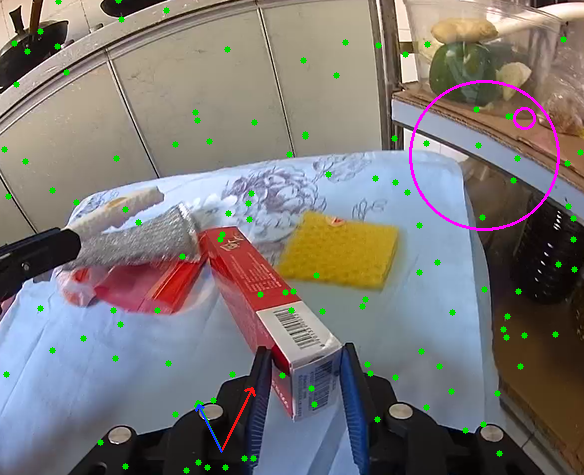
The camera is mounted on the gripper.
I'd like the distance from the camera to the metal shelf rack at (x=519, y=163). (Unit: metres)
0.260 m
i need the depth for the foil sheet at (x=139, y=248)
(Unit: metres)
0.235 m
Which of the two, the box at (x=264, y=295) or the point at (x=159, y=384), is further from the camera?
the point at (x=159, y=384)
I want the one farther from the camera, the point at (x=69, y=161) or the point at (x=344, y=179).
the point at (x=69, y=161)
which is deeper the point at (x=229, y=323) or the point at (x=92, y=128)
the point at (x=92, y=128)
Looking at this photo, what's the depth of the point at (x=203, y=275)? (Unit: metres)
0.241 m
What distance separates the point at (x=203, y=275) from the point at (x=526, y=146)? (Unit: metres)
0.345 m
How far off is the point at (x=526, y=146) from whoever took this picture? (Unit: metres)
0.247 m
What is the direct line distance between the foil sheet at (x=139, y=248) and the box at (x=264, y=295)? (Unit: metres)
0.151 m
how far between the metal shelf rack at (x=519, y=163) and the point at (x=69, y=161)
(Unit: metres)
0.887 m
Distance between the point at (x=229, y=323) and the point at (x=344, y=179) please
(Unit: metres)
0.160 m
